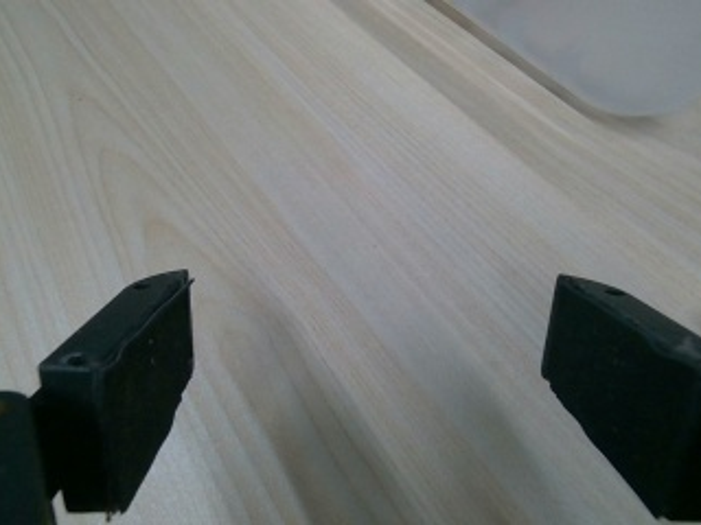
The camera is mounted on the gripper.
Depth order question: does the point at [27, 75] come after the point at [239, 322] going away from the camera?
Yes.
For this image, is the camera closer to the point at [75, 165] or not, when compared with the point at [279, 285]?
No.
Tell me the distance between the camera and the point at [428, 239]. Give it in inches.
5.9 in.
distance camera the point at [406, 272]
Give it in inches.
5.7 in.
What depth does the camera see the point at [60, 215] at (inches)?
6.4 in.
